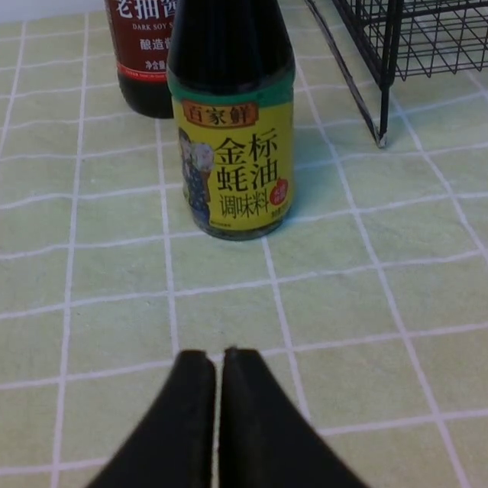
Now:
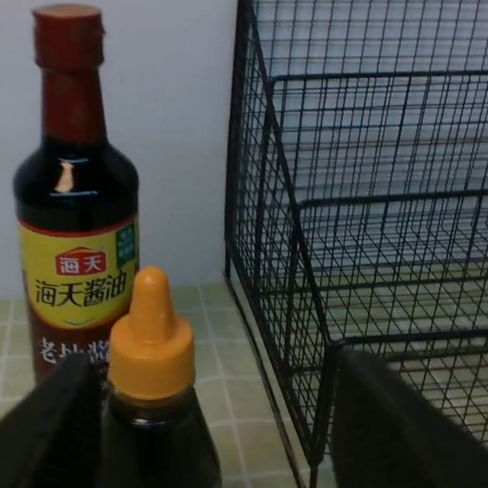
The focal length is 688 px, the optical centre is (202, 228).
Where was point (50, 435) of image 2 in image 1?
on the gripper
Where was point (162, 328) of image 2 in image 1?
out of view
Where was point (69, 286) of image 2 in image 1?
out of view
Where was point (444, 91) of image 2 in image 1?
out of view
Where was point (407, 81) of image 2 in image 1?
out of view
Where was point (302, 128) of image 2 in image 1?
out of view
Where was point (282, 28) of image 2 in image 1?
out of view
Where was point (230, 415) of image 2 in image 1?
[303, 84]
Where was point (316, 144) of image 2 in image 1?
out of view
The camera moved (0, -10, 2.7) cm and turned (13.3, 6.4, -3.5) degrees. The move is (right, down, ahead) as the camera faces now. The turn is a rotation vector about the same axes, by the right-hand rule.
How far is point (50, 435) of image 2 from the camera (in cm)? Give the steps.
In image 1: it moves with the camera, so can't triangulate
Depth ≈ 8.6 cm
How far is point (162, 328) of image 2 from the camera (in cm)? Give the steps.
In image 1: out of view, so can't triangulate
Depth ≈ 23.9 cm
